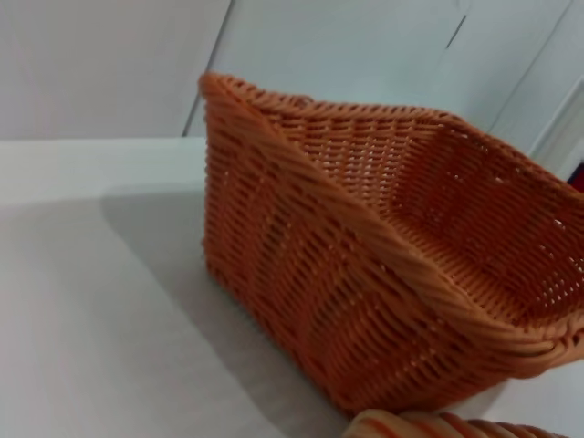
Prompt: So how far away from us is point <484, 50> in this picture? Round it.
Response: Approx. 75 cm.

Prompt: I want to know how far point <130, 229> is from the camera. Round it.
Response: Approx. 31 cm.

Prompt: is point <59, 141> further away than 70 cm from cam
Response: No.

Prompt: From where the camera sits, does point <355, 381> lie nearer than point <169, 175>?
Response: Yes.

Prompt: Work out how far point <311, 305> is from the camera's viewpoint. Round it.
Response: Approx. 24 cm.

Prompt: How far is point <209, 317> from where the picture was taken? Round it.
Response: Approx. 28 cm.

